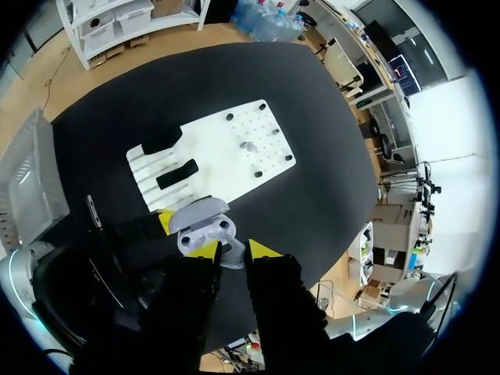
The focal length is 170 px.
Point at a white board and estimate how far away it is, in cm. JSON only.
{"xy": [211, 141], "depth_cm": 28.2}
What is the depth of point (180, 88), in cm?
27.3
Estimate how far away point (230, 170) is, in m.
0.290
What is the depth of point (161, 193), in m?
0.247
